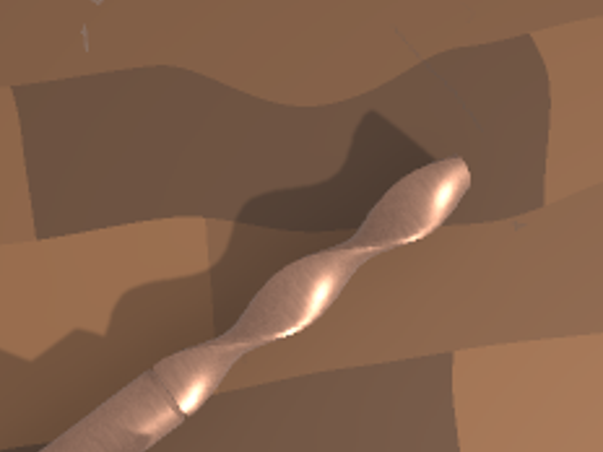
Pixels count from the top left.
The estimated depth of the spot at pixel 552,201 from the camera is 17.5 cm.
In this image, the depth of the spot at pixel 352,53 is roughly 17.2 cm.
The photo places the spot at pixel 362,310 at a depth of 17.1 cm.
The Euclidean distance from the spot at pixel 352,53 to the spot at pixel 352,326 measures 4.8 cm.
